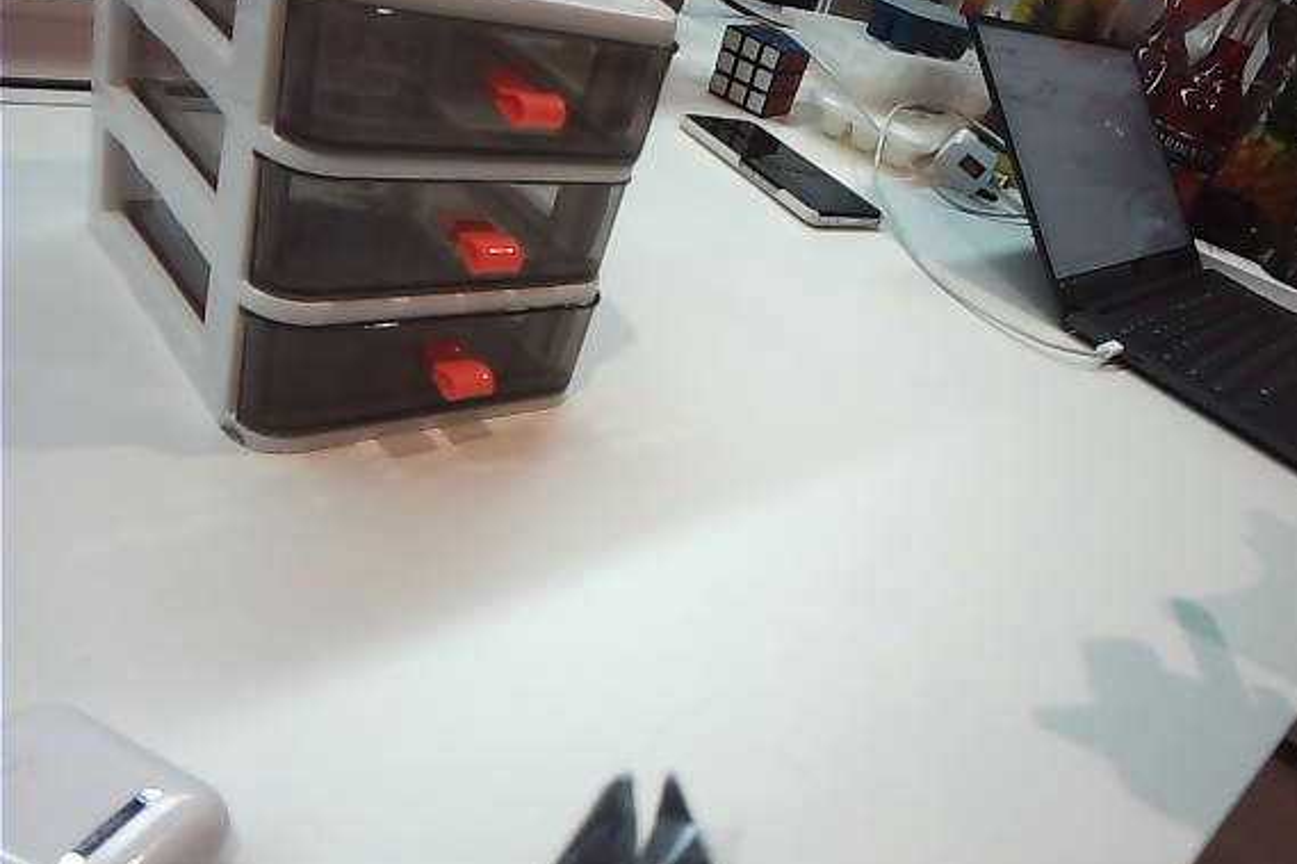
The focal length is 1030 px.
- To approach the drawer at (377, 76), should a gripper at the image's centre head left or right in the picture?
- left
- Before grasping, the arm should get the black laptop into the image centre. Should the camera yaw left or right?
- right
